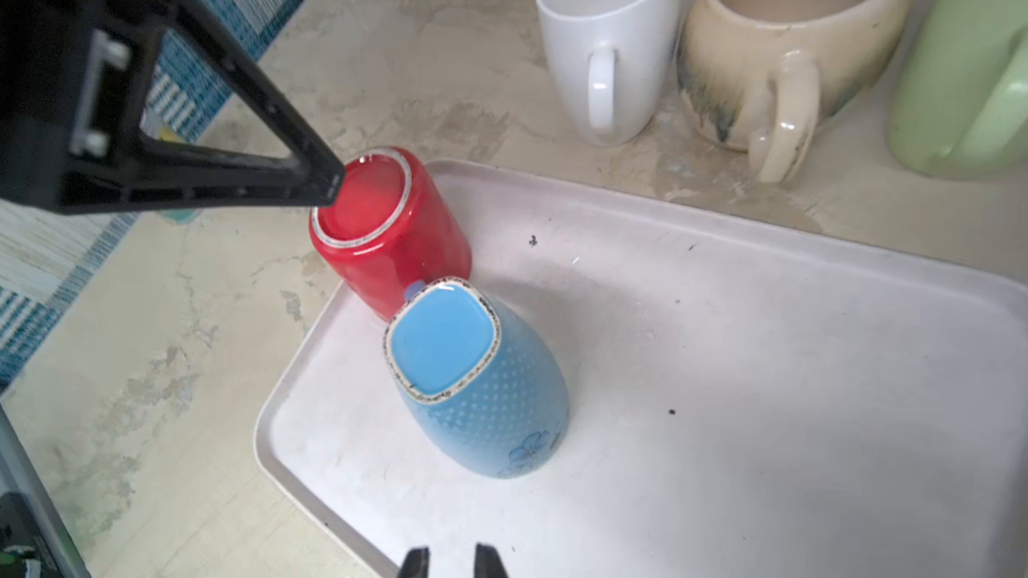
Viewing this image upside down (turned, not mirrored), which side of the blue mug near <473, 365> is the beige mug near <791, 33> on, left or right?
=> Left
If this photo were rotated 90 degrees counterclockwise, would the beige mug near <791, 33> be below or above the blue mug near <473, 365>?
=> Above
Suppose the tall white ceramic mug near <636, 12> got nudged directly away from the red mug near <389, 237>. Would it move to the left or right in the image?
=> Right
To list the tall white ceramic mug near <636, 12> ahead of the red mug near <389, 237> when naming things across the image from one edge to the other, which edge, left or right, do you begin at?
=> Right
